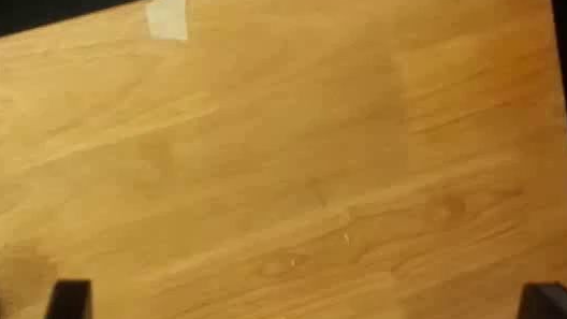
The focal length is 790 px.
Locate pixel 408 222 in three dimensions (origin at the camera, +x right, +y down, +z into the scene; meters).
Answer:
(0.079, 0.042, 0.526)

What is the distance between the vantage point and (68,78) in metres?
0.429

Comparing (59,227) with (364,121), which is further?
(364,121)

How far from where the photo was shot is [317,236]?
1.641ft

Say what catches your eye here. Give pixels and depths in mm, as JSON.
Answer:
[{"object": "bench", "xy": [237, 189], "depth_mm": 476}]

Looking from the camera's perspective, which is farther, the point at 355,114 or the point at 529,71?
the point at 529,71

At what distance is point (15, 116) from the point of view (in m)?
0.418

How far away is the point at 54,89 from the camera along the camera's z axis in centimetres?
42.6

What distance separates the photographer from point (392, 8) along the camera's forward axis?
507mm

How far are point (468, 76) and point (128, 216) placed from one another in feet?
0.778

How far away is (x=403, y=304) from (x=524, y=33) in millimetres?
191

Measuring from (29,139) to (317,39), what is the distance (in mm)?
182

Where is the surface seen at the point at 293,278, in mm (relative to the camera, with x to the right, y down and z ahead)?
(6, 75, 496)

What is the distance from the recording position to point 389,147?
515mm

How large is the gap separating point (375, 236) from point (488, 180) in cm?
8.8

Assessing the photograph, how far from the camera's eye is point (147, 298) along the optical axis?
458mm

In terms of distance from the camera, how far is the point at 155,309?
46.0 cm

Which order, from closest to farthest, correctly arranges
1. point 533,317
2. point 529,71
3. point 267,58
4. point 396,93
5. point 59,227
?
point 533,317 → point 59,227 → point 267,58 → point 396,93 → point 529,71
